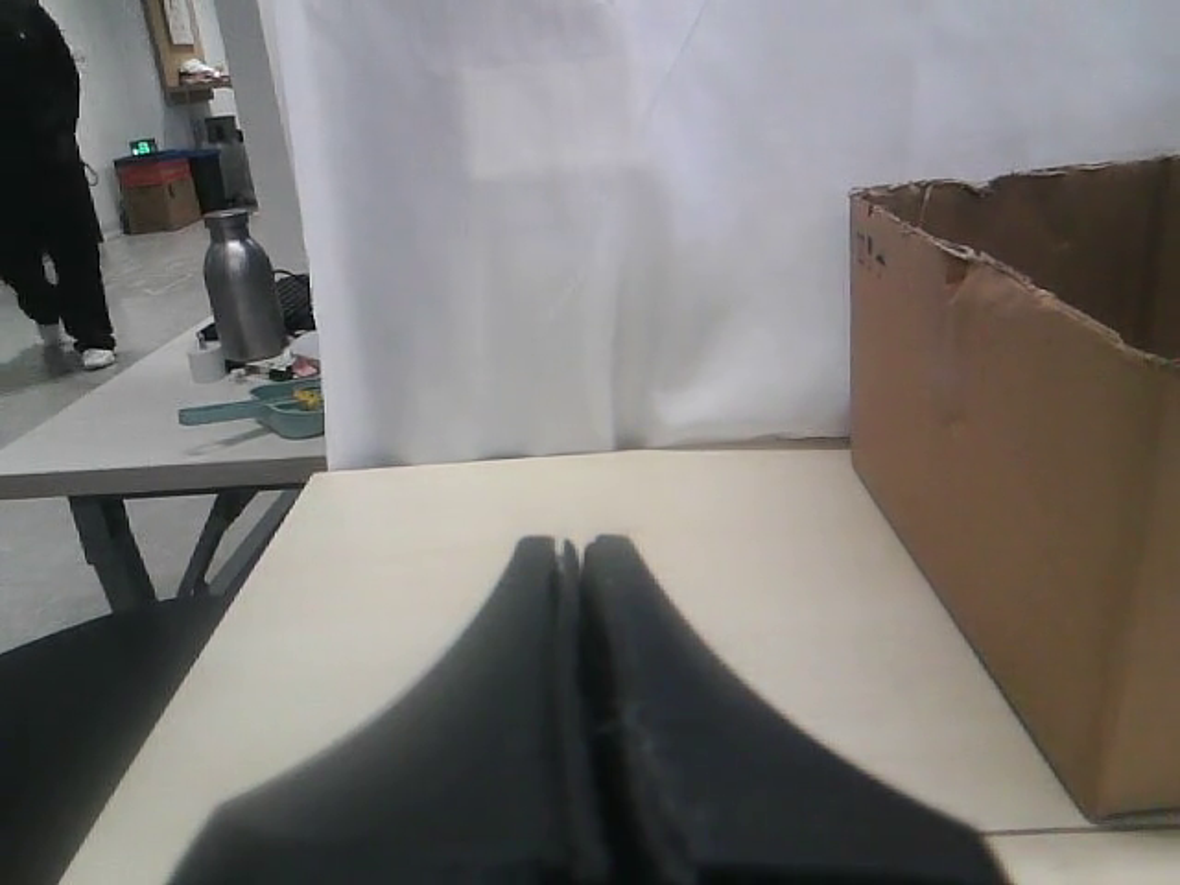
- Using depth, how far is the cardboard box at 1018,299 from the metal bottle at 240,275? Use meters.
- 0.91 meters
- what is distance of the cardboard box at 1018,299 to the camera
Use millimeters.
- 360 millimeters
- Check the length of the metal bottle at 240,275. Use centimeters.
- 18 centimeters
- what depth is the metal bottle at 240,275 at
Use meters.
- 1.06 meters
